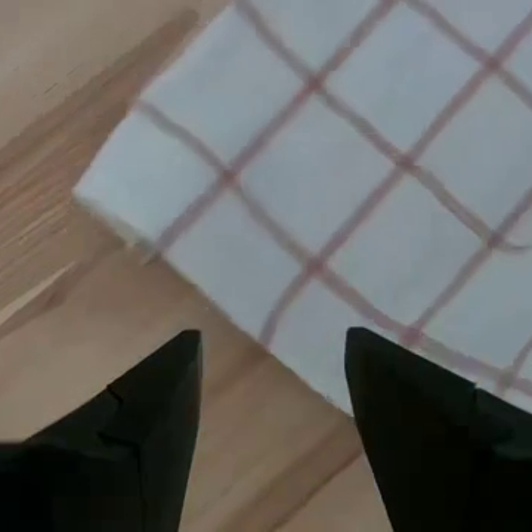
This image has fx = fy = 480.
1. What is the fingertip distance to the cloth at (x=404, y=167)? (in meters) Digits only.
0.145
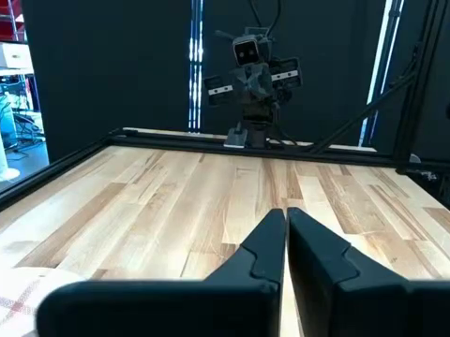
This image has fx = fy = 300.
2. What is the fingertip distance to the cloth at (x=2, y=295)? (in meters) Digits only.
0.344
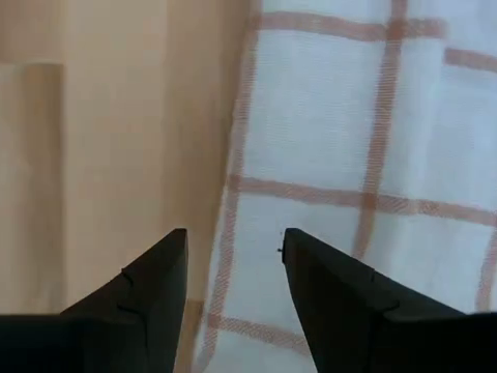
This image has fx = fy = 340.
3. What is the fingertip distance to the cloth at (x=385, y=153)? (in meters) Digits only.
0.087
